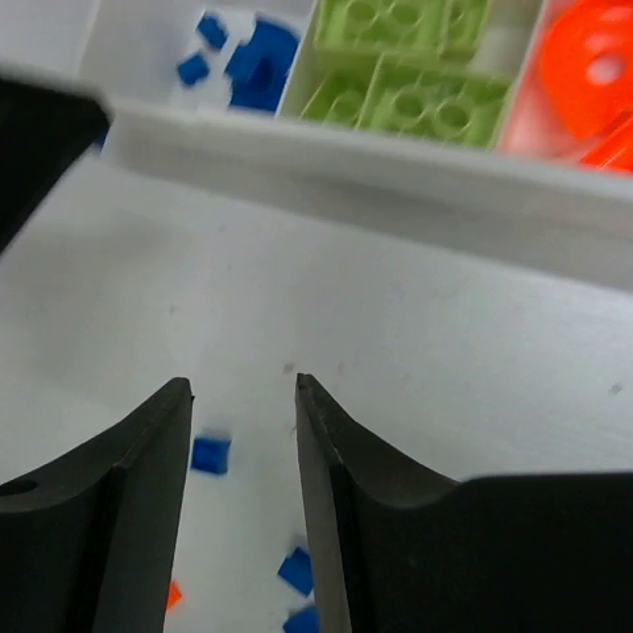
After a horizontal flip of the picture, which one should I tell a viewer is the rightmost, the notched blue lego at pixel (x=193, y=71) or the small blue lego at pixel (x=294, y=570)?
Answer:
the notched blue lego
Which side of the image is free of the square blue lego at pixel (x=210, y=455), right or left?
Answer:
right
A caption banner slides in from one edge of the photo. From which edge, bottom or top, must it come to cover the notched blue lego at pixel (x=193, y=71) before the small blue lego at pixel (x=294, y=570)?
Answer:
top
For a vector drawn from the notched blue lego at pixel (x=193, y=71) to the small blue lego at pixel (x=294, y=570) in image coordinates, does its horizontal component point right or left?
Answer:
right
